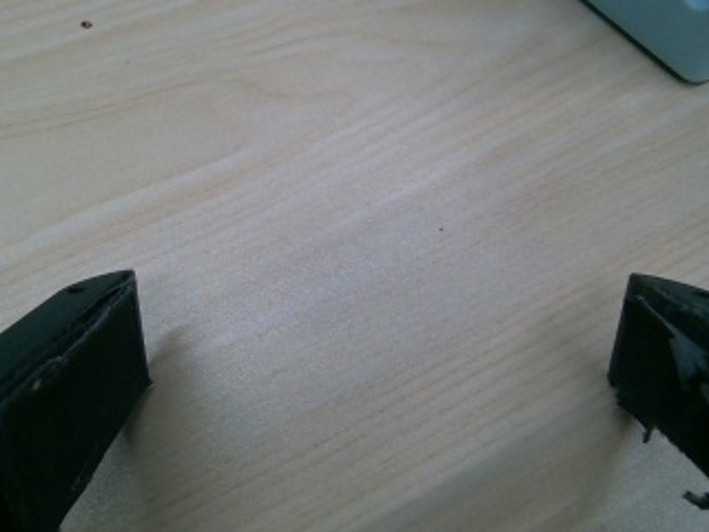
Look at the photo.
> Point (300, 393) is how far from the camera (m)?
approximately 0.104 m
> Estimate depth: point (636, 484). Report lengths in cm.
approximately 9.9 cm
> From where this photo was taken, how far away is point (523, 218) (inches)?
approximately 5.0 in
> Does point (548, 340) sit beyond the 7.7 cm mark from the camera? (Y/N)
Y
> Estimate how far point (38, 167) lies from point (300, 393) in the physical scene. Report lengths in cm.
approximately 9.6 cm
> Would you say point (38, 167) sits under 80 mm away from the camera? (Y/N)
N
